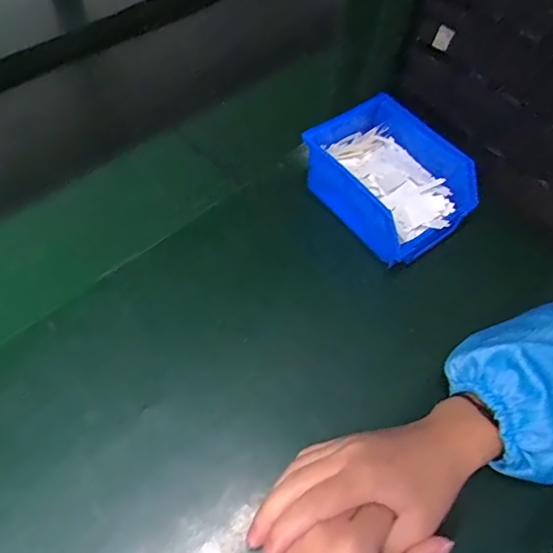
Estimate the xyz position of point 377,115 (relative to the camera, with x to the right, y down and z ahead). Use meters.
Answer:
(0.101, -0.161, 0.475)

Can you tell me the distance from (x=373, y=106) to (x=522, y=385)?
0.967 ft

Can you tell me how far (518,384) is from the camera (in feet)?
1.047

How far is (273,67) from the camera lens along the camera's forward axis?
569mm

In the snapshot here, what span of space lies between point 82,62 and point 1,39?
0.472m

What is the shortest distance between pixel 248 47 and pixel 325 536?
560 millimetres

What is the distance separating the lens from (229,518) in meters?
0.332

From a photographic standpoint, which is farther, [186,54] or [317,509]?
[186,54]

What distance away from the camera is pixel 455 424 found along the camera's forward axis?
32.9 cm

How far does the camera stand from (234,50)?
62.1 cm

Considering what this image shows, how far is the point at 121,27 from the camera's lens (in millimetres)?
677

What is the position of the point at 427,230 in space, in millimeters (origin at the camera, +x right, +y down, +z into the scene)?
(137, -42, 430)

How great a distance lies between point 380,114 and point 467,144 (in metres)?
0.131

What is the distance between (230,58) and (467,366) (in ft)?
1.598

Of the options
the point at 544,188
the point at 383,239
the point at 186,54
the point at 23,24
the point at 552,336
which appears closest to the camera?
the point at 552,336

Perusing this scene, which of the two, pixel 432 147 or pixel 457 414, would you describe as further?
pixel 432 147

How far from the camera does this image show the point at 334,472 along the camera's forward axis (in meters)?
0.296

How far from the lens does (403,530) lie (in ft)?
0.947

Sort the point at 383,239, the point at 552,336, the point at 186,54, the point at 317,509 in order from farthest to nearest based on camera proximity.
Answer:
the point at 186,54, the point at 383,239, the point at 552,336, the point at 317,509

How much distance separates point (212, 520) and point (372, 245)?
0.850ft

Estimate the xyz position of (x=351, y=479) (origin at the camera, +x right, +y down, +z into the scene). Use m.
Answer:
(0.046, 0.123, 0.288)

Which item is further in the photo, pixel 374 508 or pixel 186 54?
pixel 186 54

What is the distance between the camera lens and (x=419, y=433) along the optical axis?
323mm
